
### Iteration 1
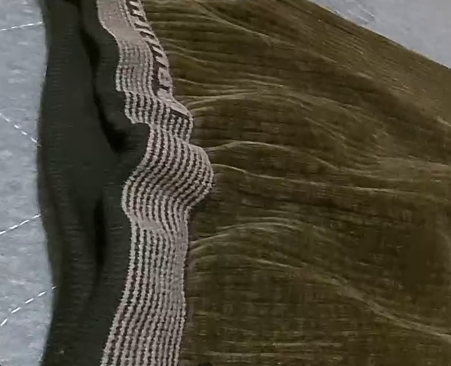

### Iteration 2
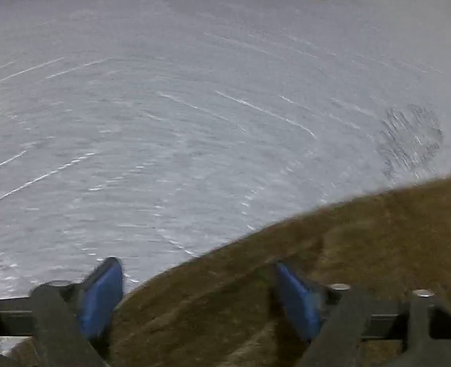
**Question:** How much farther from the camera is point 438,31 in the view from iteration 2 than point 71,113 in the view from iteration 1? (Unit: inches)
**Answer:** 15.8

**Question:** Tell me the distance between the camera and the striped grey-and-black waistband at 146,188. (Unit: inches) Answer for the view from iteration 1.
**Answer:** 6.6

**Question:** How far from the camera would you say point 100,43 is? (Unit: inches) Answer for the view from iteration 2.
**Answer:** 15.5

